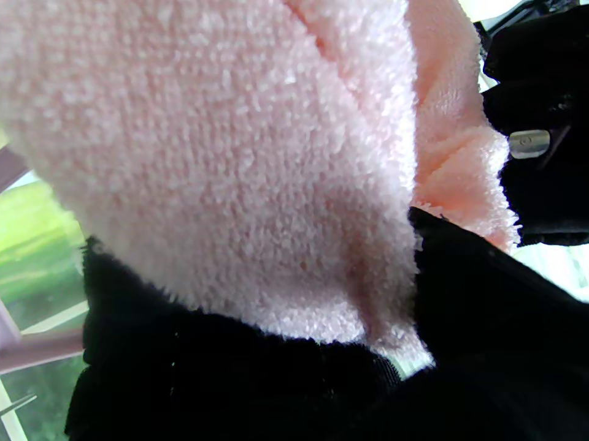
Camera distance of point <513, 209>?
1) 7.9 centimeters
2) 13.0 centimeters
3) 4.8 centimeters
4) 21.2 centimeters
-> 2) 13.0 centimeters
Looking at this photo, what's the depth of point <563, 135>?
1) 12.7 centimeters
2) 6.5 centimeters
-> 1) 12.7 centimeters
Which is closer: point <34, 320>, point <508, 92>?
1) point <34, 320>
2) point <508, 92>
-> 2) point <508, 92>
which is deeper point <550, 129> or point <8, 416>
1) point <550, 129>
2) point <8, 416>
-> 2) point <8, 416>
Is point <2, 248> less than 78 centimeters from the camera?
1) Yes
2) No
-> 1) Yes
Using depth, how far is point <563, 135> from point <2, 248>?
1) 93.5 centimeters
2) 54.1 centimeters
3) 161.4 centimeters
-> 2) 54.1 centimeters
